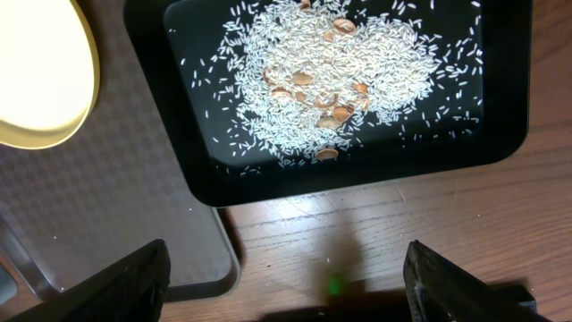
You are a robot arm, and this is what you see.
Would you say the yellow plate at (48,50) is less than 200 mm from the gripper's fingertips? No.
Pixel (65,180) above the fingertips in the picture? Yes.
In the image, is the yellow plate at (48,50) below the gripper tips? No.
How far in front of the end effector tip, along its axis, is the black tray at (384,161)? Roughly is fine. Approximately 165 mm.
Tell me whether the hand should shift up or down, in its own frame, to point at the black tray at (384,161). Down.
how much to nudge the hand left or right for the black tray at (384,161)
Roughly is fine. Right: 90 mm.
